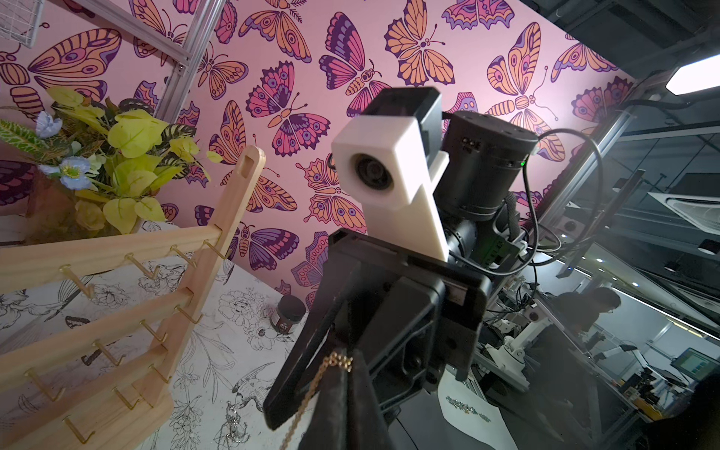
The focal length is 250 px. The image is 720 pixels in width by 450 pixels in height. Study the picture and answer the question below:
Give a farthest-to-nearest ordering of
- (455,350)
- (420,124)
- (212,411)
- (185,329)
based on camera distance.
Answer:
1. (212,411)
2. (185,329)
3. (455,350)
4. (420,124)

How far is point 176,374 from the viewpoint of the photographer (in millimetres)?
409

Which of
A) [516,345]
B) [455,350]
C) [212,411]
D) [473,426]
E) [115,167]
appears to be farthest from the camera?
[516,345]

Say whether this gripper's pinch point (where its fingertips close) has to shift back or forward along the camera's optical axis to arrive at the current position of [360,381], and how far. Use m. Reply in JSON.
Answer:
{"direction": "back", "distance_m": 0.019}

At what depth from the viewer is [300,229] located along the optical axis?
754 millimetres

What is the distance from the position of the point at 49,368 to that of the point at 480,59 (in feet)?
2.843

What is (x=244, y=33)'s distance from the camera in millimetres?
677

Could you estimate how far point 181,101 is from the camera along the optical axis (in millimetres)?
709

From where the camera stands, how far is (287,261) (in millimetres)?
774

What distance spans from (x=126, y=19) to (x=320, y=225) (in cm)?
58.4

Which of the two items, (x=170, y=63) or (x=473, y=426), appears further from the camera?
(x=473, y=426)

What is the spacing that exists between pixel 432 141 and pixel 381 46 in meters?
0.667

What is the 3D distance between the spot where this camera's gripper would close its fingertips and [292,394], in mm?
40

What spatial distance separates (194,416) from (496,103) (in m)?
0.869

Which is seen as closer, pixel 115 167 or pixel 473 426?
pixel 115 167

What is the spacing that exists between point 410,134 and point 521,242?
231 millimetres

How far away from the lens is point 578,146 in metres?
0.642

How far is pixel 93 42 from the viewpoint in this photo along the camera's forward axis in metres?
0.491

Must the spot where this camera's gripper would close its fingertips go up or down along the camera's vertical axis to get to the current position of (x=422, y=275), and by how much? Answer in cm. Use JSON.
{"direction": "up", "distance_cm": 2.3}

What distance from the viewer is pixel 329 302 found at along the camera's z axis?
0.439 ft

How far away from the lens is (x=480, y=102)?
0.652 meters

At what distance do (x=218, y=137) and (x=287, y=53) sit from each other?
0.953 ft

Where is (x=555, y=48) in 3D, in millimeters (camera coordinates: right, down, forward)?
(502, -390, 609)

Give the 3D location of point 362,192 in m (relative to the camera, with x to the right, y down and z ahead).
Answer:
(0.007, -0.013, 0.121)

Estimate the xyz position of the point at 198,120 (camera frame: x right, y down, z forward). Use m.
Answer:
(-0.428, -0.268, 0.724)

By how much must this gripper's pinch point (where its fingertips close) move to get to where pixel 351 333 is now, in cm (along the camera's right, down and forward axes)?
(0.2, 1.4, 5.8)
